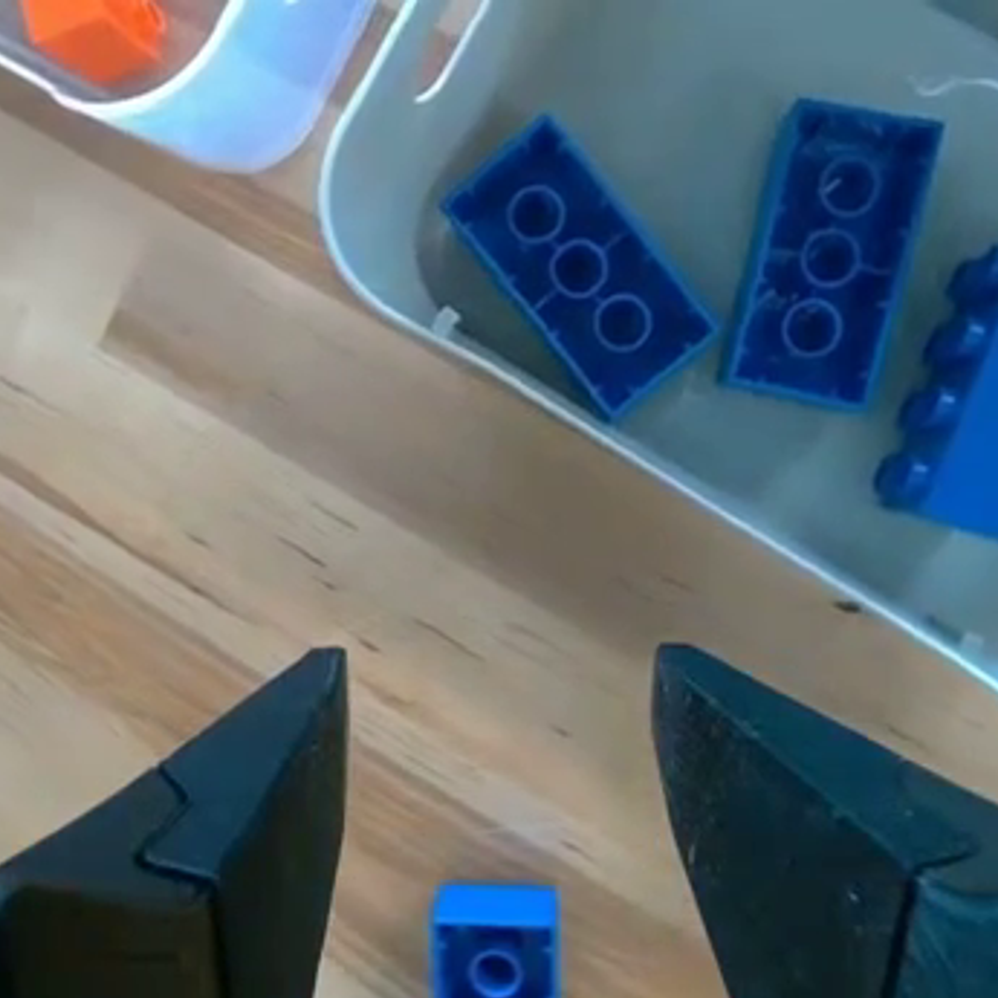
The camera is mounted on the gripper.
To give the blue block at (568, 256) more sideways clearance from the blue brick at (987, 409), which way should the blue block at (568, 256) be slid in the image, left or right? Left
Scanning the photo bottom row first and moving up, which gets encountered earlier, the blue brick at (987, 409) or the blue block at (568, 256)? The blue brick
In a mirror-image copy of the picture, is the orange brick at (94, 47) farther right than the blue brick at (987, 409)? Yes
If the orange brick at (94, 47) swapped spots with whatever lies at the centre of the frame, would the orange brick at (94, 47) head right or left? Right
